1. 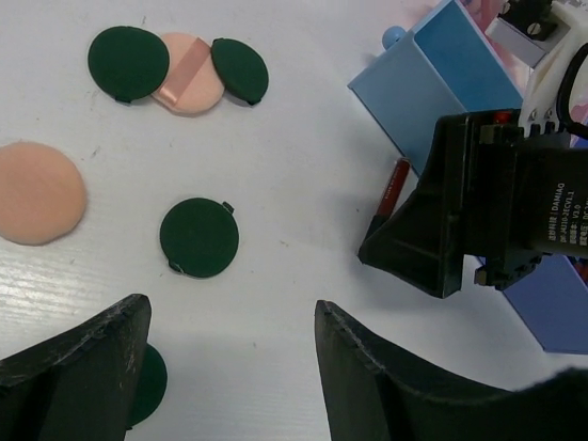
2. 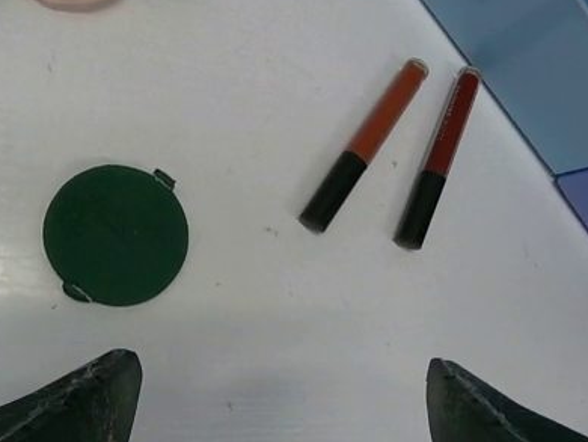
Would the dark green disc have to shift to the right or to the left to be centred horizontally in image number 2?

right

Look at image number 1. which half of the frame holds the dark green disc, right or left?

left

